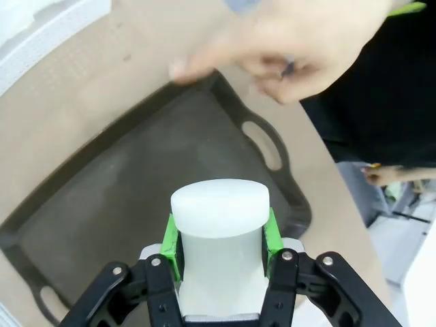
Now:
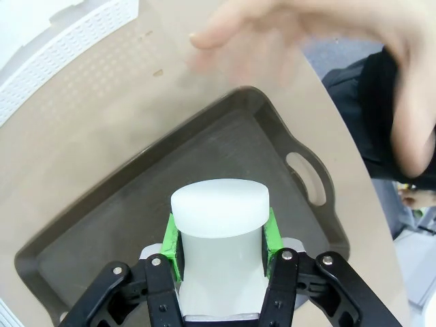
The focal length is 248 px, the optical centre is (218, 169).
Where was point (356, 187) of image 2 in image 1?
[312, 155]
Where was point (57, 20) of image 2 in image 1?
[40, 16]
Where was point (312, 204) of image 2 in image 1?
[270, 169]
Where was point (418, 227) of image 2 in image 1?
[392, 213]
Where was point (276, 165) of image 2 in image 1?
[234, 134]
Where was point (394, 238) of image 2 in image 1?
[368, 225]
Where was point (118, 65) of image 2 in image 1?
[93, 52]
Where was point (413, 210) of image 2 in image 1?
[385, 197]
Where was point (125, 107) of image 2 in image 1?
[98, 87]
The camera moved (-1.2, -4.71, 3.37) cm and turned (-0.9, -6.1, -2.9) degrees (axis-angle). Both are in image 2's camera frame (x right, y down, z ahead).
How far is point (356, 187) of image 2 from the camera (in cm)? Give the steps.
Same point in image 1: (312, 155)
Lens distortion: too large to triangulate
Depth by eye ≈ 33.4 cm
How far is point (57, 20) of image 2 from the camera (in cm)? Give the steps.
Same point in image 1: (40, 16)
Lens distortion: too large to triangulate
Depth by eye ≈ 24.1 cm
